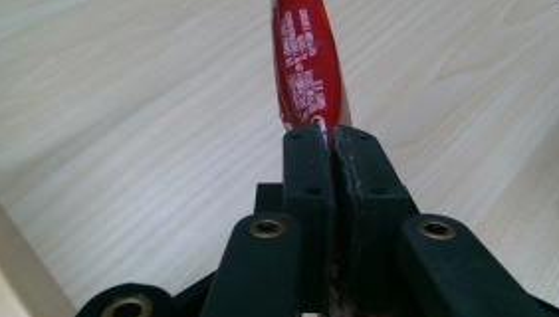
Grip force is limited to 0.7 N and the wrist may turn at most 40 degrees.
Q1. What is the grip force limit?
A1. The grip force limit is 0.7 N.

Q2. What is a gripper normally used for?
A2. It is normally used for grasping and holding objects.

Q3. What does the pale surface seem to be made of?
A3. It seems to be made of light wood or a wood-look laminate.

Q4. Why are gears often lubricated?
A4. Lubrication reduces friction and wear between the teeth.

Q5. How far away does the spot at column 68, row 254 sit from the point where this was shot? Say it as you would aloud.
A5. twenty centimetres

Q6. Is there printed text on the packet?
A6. Yes, in white.

